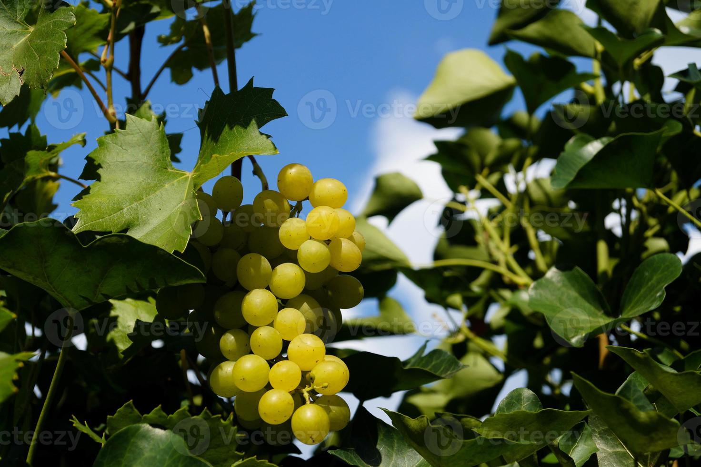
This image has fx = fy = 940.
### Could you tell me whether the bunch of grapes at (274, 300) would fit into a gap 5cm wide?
nope

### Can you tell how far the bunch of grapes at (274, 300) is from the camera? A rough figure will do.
48cm

